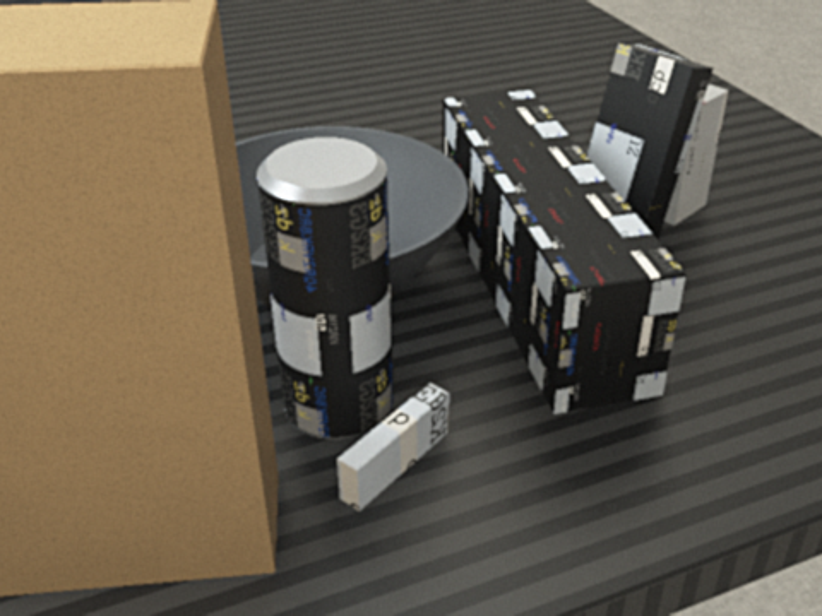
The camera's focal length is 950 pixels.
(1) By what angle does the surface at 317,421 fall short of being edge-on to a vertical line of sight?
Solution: 0°
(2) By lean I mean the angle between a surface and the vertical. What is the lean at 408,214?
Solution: 36°
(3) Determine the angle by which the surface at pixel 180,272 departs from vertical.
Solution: 0°
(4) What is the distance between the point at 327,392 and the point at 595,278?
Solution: 13 centimetres
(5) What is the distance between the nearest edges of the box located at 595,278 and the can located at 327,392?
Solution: 7 centimetres
